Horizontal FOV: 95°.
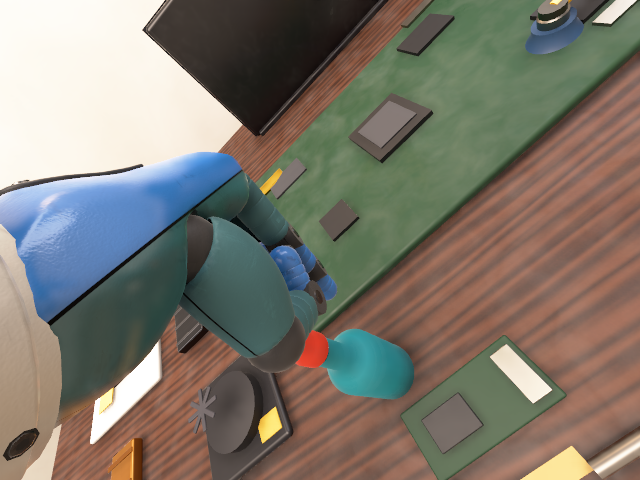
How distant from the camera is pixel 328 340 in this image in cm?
22.8

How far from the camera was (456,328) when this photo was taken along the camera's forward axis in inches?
11.93

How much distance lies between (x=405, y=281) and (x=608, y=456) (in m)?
0.207

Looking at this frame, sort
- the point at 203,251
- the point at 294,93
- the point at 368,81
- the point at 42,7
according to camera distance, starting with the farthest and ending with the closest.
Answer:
the point at 42,7 > the point at 294,93 > the point at 368,81 > the point at 203,251

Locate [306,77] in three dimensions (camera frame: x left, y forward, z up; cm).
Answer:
(3.3, 71.8, 39.8)

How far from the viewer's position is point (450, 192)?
356mm

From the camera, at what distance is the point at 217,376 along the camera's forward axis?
472mm

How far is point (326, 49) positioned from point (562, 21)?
48.9cm

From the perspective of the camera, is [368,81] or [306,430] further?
[368,81]

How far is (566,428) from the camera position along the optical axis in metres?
0.228

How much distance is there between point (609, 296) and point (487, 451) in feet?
0.544

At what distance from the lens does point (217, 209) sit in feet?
0.325

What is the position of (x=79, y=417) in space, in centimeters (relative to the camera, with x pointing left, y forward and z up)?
(54.9, 66.9, -40.5)

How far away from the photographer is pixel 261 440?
0.361m

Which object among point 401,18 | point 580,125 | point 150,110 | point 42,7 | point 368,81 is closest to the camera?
point 580,125

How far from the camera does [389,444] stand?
29.3 centimetres

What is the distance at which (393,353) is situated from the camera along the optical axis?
0.279 metres

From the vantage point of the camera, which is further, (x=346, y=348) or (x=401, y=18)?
(x=401, y=18)

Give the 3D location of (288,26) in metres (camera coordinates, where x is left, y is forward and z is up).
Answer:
(0.069, 0.639, 0.465)

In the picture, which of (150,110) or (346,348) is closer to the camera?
(346,348)

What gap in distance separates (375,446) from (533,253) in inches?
9.90

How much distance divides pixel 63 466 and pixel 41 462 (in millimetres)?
1052

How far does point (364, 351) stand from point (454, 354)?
10.8 cm
